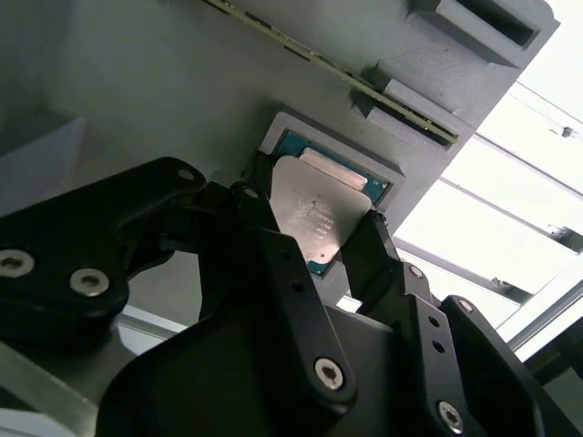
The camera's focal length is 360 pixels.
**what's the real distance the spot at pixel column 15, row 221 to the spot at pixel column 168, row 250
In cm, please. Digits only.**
3.9

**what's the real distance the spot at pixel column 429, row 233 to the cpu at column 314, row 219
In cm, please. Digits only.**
6.6

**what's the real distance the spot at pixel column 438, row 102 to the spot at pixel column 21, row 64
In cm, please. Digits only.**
15.9

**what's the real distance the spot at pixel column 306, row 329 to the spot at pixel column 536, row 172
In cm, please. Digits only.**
14.9

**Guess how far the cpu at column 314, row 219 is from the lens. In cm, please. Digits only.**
14.7

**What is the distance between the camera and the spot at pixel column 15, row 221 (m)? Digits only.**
0.066

